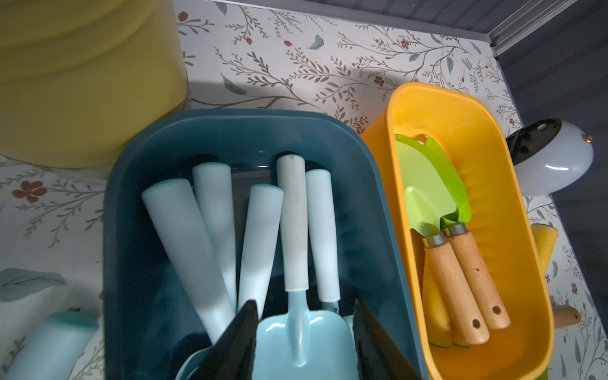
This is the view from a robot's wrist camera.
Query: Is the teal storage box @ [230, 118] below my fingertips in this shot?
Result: No
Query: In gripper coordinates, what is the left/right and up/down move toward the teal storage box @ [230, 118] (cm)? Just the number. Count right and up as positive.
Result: [-4.4, 6.6]
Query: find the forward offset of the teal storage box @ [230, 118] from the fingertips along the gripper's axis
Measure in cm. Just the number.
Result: 7.1
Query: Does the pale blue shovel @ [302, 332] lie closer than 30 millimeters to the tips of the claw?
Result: No
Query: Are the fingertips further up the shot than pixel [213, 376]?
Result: Yes
